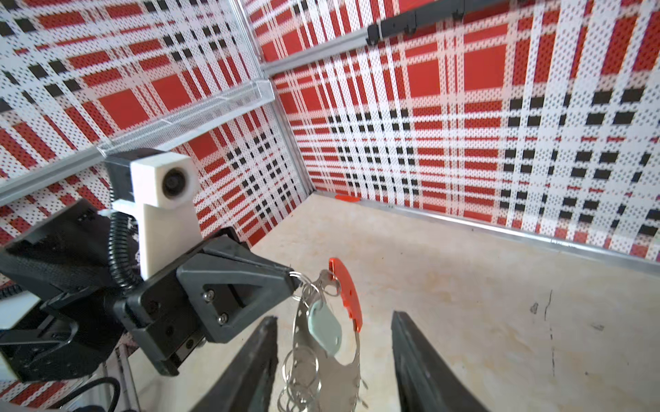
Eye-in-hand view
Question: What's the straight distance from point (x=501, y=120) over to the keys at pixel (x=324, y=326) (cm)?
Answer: 52 centimetres

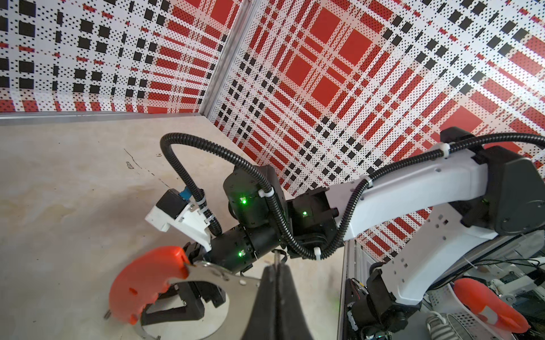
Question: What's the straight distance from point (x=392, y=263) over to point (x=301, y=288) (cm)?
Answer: 20 centimetres

